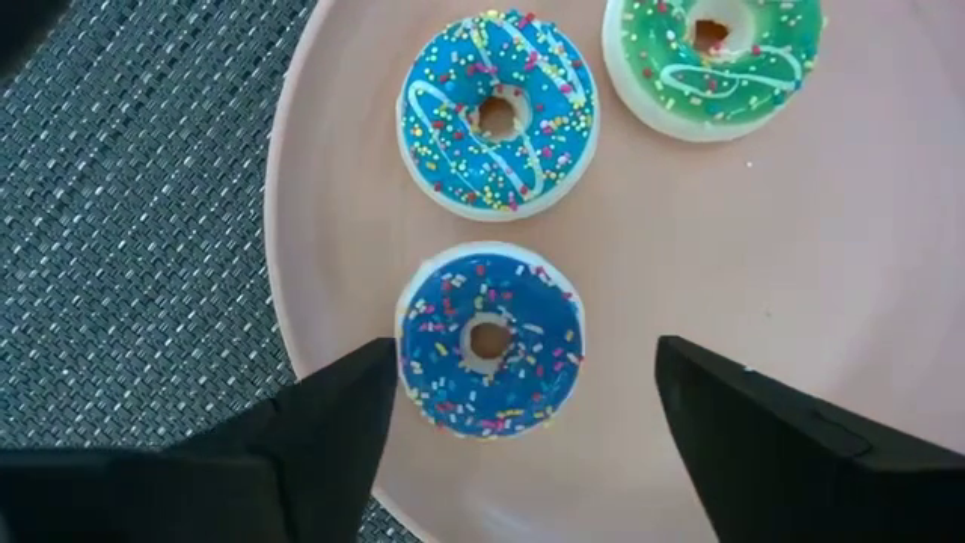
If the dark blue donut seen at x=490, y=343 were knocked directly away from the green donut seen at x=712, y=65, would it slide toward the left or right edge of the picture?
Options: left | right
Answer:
left
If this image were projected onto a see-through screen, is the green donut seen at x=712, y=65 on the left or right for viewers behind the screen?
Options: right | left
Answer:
left
